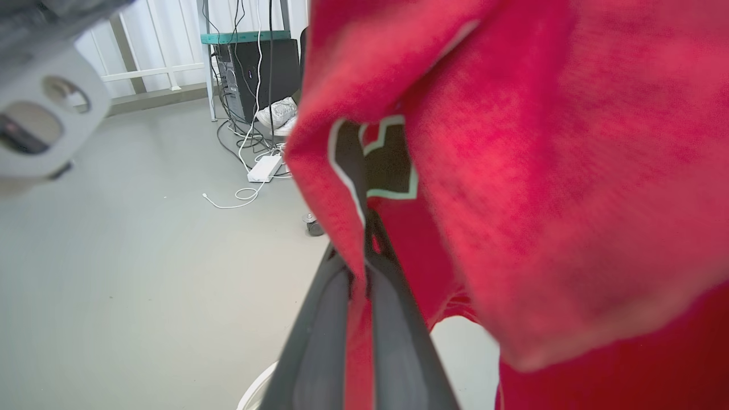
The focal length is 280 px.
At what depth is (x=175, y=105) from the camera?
2.222m

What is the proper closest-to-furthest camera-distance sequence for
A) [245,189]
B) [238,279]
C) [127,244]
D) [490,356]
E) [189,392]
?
1. [189,392]
2. [490,356]
3. [238,279]
4. [127,244]
5. [245,189]

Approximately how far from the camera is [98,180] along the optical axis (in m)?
1.196

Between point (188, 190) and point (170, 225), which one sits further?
point (188, 190)

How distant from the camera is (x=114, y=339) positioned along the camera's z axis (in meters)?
0.582

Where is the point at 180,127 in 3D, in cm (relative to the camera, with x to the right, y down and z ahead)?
(-115.8, -49.1, 174.8)

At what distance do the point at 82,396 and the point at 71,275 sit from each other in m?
0.411

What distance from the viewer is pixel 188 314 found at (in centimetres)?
63.8

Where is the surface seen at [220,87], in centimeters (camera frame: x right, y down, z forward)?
(-89.8, -74.3, 174.7)

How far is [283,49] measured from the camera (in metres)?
1.617

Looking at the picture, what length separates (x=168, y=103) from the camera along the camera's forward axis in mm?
2211

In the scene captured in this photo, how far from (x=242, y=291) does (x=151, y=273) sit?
0.928 feet

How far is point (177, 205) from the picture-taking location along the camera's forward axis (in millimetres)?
1011

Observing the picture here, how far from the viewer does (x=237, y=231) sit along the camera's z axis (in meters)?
0.886

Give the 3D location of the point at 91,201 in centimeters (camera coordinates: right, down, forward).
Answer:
(-105.8, -1.1, 105.0)

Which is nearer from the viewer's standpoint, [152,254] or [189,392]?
[189,392]

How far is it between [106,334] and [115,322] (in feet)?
0.101

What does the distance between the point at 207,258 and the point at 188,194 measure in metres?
0.424

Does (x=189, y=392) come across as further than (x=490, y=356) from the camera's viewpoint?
No

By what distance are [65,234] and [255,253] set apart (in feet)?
2.281

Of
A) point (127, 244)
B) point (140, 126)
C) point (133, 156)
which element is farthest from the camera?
point (140, 126)

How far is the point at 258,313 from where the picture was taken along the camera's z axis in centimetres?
63.7

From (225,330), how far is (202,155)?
1.065 meters
